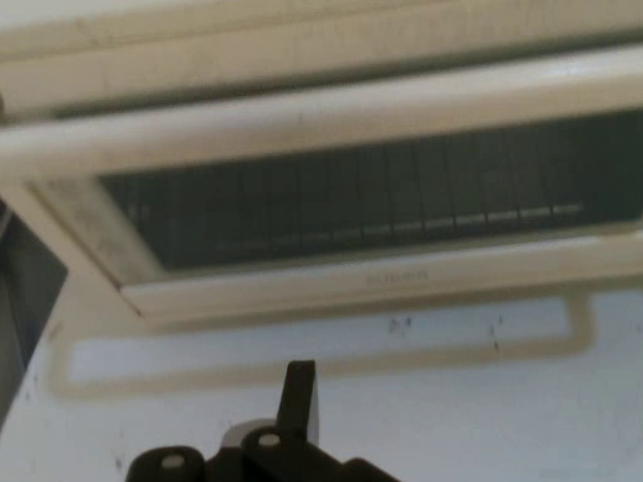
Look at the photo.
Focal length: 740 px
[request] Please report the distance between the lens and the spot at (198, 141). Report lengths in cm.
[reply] Roughly 31.4 cm.
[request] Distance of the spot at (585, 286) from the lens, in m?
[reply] About 0.550 m from the camera.
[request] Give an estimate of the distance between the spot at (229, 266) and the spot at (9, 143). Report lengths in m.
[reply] Roughly 0.207 m.
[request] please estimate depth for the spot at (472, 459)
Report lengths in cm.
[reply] Approximately 50.0 cm.
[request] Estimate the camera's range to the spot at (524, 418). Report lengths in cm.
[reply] Somewhere near 50.8 cm.
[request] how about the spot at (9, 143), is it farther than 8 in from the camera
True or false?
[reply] True.
